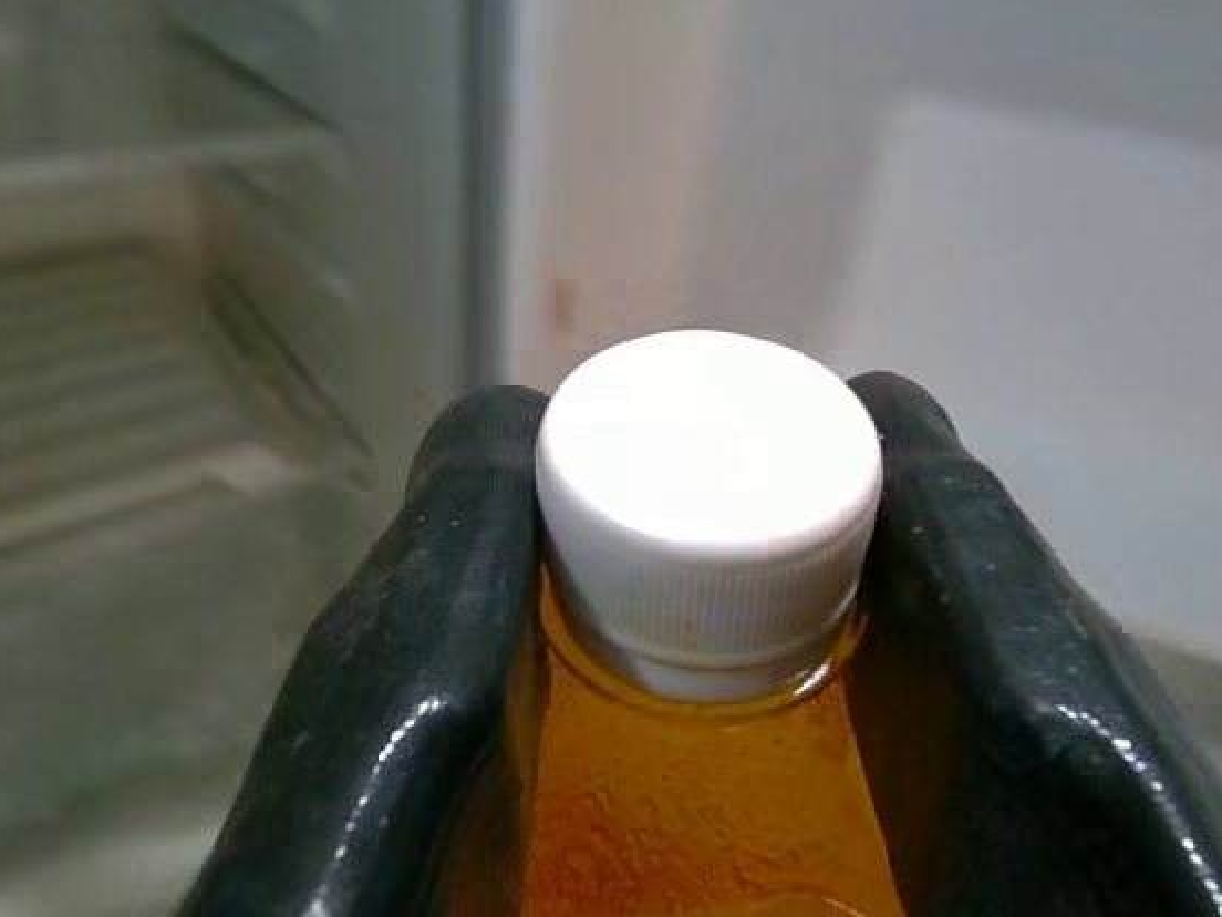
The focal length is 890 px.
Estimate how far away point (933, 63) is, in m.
0.238
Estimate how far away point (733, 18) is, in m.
0.244
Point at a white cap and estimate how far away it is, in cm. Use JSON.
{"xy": [711, 461], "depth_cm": 7.0}
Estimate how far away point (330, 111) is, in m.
0.394
